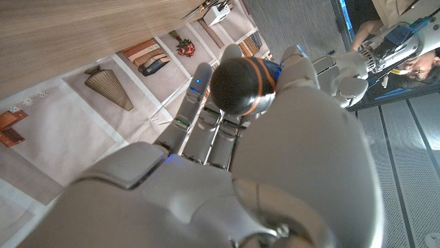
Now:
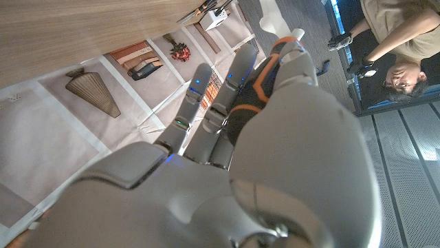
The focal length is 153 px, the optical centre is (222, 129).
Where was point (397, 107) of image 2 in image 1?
[406, 96]
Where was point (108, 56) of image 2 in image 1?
[121, 54]
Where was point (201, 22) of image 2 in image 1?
[205, 18]
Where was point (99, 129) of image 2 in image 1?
[115, 121]
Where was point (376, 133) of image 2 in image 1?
[383, 124]
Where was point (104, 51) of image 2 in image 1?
[117, 49]
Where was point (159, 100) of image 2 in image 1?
[168, 94]
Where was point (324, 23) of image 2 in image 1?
[329, 13]
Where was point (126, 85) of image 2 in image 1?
[137, 80]
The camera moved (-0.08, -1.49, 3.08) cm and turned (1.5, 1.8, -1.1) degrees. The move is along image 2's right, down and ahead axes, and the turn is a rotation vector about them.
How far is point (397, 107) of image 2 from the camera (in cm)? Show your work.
Match in image 1: (406, 96)
Lens distortion: small
Corrected for the turn = (406, 96) rotated by (-1.5, -1.8, 1.1) degrees = (394, 105)
Shift in x = 394 - 397 = -3 px, too small to triangulate
Depth by eye ≈ 161.4 cm
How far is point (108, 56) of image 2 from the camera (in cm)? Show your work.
Match in image 1: (121, 54)
Lens distortion: small, but non-square pixels can throw off triangulation
Depth by eye ≈ 43.5 cm
